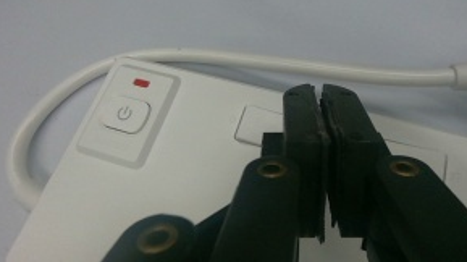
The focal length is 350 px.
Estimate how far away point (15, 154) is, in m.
0.15
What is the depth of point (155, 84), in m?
0.14
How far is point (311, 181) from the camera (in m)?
0.08
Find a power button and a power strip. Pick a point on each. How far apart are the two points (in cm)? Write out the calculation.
Power button: pixel (125, 114), depth ≈ 13.5 cm
Power strip: pixel (164, 146), depth ≈ 12.9 cm
Gap in the image plane ≈ 2.1 cm
Depth gap = 13.5 − 12.9 = 0.6 cm
Total distance = √(gap in the image plane² + depth gap²) = √(2.1² + 0.6²) = 2.2 cm
